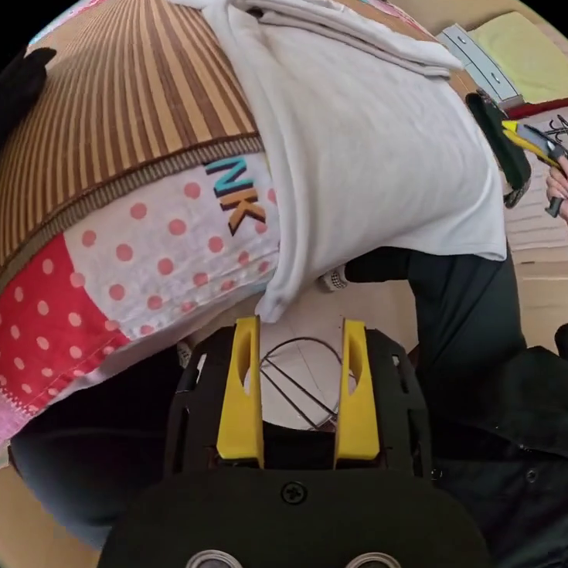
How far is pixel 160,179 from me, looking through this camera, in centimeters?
10.7
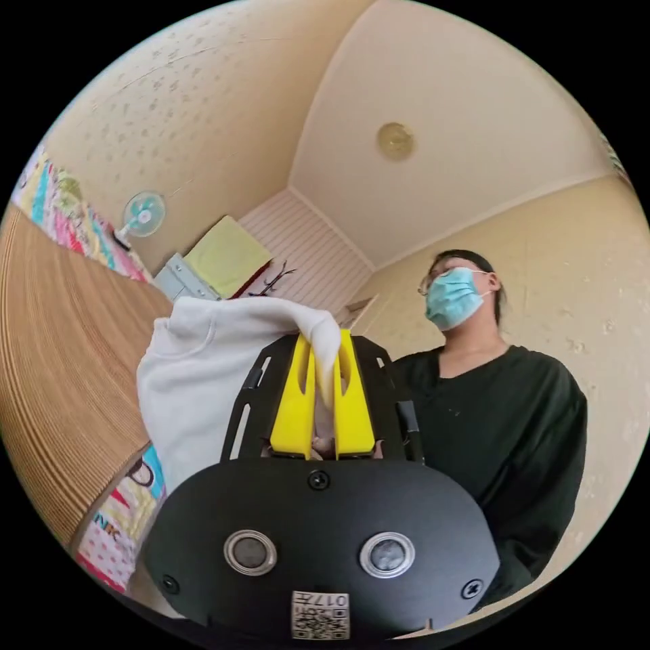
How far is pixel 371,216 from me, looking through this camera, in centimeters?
261.8
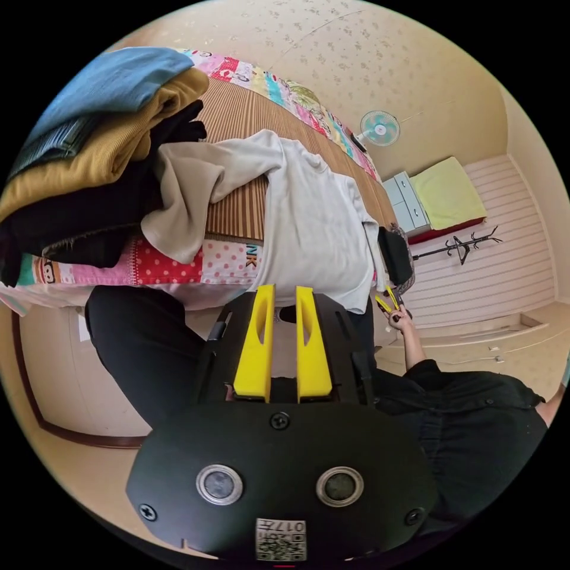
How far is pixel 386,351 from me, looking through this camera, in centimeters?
185.1
